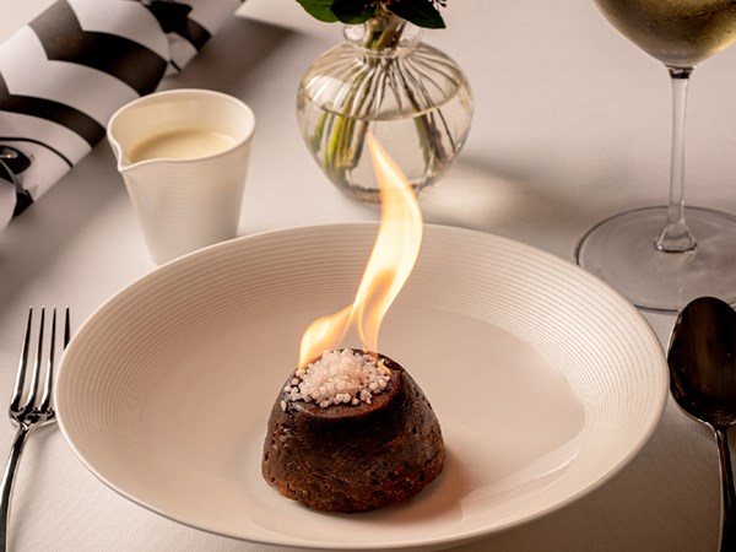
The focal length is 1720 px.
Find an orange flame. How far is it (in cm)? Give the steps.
Pixel: (378, 266)
Edge pixels: (304, 364), (407, 180)
Apparent size = sqrt((407 - 304)^2 + (364 - 180)^2) = 211 px
True size ≈ 8.8 cm
Distance = focal length * true size / apparent size = 1720 * 8.8 / 211 = 71.7 cm
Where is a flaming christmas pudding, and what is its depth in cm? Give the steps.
Pixel: (353, 389)
Edge pixels: (335, 510), (398, 168)
Apparent size = sqrt((398 - 335)^2 + (510 - 168)^2) = 348 px
True size ≈ 13.2 cm
Distance = focal length * true size / apparent size = 1720 * 13.2 / 348 = 65.2 cm
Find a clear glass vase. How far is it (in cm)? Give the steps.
Pixel: (383, 107)
Edge pixels: (302, 131), (466, 82)
Apparent size = sqrt((466 - 302)^2 + (131 - 82)^2) = 171 px
True size ≈ 8.5 cm
Distance = focal length * true size / apparent size = 1720 * 8.5 / 171 = 85.5 cm
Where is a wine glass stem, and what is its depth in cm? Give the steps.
Pixel: (675, 207)
Edge pixels: (675, 252), (680, 68)
Apparent size = sqrt((680 - 675)^2 + (252 - 68)^2) = 184 px
True size ≈ 9.0 cm
Distance = focal length * true size / apparent size = 1720 * 9.0 / 184 = 84.1 cm
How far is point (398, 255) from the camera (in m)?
0.719
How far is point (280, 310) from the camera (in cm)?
74.8
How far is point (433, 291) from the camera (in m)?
0.747
